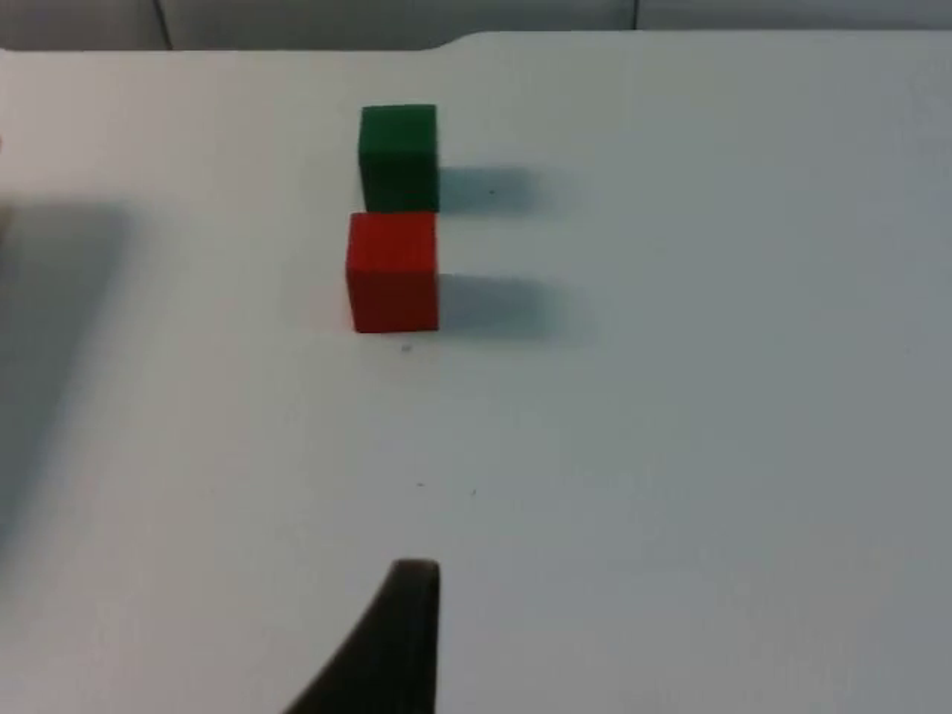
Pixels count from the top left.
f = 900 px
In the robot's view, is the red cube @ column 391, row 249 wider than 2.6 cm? Yep.
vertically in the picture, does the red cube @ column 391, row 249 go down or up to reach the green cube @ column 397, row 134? Up.
